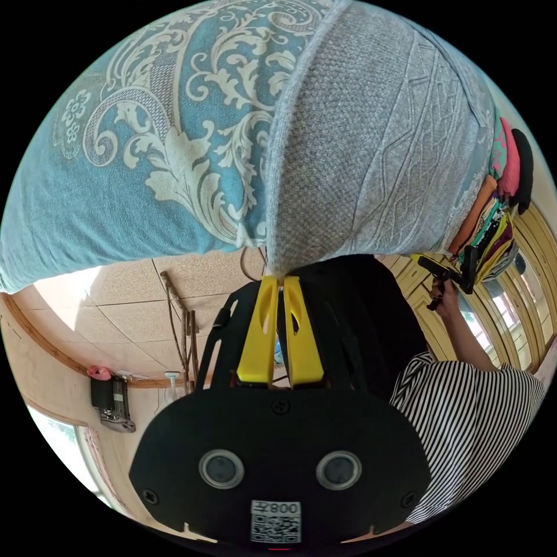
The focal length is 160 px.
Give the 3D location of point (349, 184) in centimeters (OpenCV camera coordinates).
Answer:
(9.9, -13.9, 19.3)

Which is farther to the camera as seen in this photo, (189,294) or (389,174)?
(189,294)

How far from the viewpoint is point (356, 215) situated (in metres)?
0.236

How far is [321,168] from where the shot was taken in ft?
0.538

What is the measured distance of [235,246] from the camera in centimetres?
23.2

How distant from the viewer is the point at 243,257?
1.151 metres

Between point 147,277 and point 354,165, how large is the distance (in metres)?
1.341

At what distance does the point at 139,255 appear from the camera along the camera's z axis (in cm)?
18.1

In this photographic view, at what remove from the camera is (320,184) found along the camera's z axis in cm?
18.1

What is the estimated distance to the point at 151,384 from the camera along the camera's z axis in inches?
102.20

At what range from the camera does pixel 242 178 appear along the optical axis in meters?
0.154

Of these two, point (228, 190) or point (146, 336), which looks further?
point (146, 336)

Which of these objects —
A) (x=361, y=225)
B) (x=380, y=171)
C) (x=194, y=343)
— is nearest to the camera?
(x=380, y=171)

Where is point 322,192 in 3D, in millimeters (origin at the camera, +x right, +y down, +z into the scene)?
(57, -118, 191)

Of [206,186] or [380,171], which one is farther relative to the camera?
[380,171]

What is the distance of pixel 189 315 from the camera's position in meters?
1.353

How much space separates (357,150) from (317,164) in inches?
2.66

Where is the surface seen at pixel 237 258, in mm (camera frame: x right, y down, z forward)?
(-307, -176, 1139)

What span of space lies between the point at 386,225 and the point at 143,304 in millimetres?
1678

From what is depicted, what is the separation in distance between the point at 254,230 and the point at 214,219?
5.4cm

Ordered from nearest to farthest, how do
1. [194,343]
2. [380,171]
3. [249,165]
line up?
[249,165]
[380,171]
[194,343]

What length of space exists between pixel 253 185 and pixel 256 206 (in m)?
0.028

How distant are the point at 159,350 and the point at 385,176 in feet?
8.858
